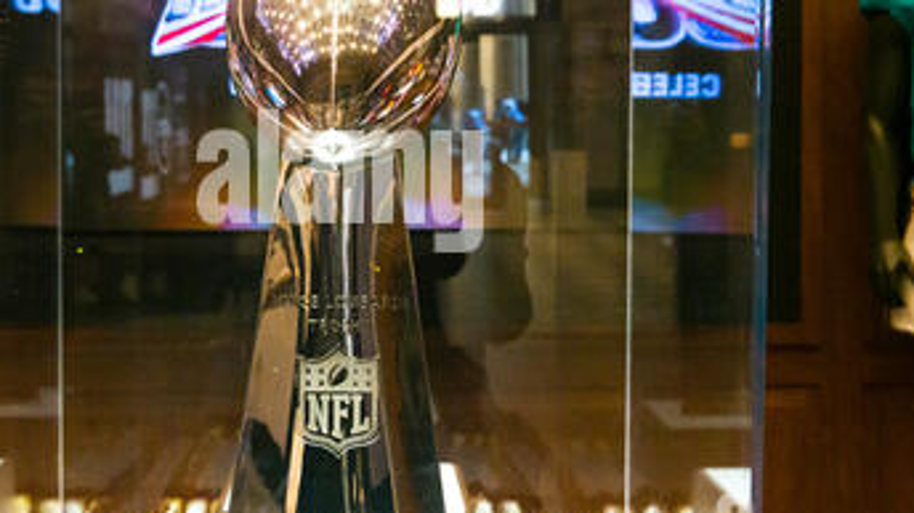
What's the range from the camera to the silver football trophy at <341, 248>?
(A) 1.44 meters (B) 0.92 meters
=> A
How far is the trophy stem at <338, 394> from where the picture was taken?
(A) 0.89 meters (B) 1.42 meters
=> B
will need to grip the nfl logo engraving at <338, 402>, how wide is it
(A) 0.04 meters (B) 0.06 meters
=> B
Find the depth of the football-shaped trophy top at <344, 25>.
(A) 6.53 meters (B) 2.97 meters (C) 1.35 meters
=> C
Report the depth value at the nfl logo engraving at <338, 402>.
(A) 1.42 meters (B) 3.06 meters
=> A
